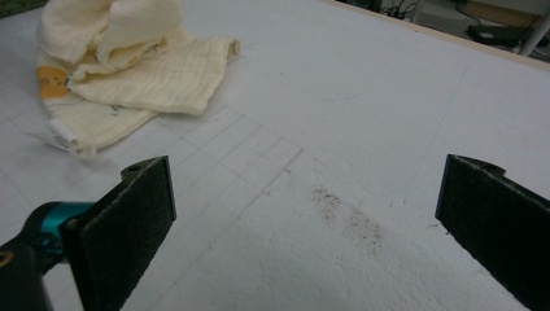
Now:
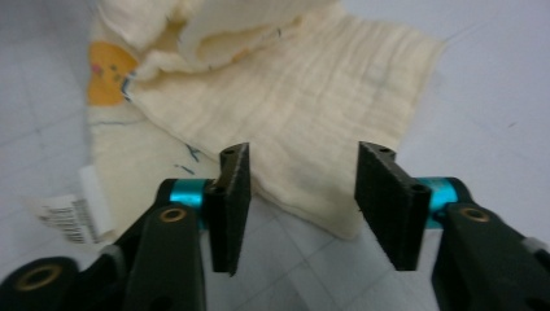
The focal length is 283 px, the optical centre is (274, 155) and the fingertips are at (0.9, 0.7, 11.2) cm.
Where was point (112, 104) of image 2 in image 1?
[59, 96]
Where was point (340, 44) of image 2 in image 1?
[190, 49]
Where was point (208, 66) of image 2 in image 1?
[115, 67]
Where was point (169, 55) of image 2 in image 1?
[91, 65]
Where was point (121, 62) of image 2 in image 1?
[60, 75]
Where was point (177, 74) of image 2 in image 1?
[97, 75]
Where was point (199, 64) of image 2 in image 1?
[109, 67]
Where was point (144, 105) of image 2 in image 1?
[80, 90]
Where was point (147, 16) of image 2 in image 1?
[74, 45]
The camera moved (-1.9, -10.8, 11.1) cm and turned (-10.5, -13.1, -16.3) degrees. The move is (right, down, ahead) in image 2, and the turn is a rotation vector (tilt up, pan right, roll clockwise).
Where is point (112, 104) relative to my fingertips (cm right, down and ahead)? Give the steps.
Match in image 1: (59, 96)
Lens distortion: small
Without the rotation = (59, 96) rotated by (10.5, 13.1, 16.3) degrees = (165, 4)
Shift in y = 4 - 104 = -100 px
Pixels from centre = 4 - 155 = -151 px
Depth = (focal length · move down - pixels from centre · move ahead) / shift = (283 · (-10.8) - (-151) · 11.1) / (-100) = (-3056.4 - (-1676.1)) / (-100) = -1380.3 / (-100) = 13.8 cm
Right of the camera = (x - centre x) · depth / focal length = (112 - 274) · 13.8 / 283 = -7.9 cm
Down from the camera = (y - centre y) · depth / focal length = (104 - 155) · 13.8 / 283 = -2.5 cm
From the fingertips = (right, down, depth) - fingertips = (-7.9, -2.5, 13.8) - (0.9, 0.7, 11.2) = (-8.8, -3.2, 2.6) cm
Would the fingertips close on that exact spot? no
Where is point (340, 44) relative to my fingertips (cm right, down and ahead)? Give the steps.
Match in image 1: (190, 49)
Lens distortion: small
Without the rotation = (190, 49) rotated by (10.5, 13.1, 16.3) degrees = (294, -22)
Shift in y = -22 - 44 = -66 px
Pixels from centre = -22 - 155 = -177 px
Depth = (focal length · move down - pixels from centre · move ahead) / shift = (283 · (-10.8) - (-177) · 11.1) / (-66) = (-3056.4 - (-1964.7)) / (-66) = -1091.7 / (-66) = 16.5 cm
Right of the camera = (x - centre x) · depth / focal length = (340 - 274) · 16.5 / 283 = 3.8 cm
Down from the camera = (y - centre y) · depth / focal length = (44 - 155) · 16.5 / 283 = -6.5 cm
From the fingertips = (right, down, depth) - fingertips = (3.8, -6.5, 16.5) - (0.9, 0.7, 11.2) = (2.9, -7.2, 5.3) cm
Would the fingertips close on that exact spot? no
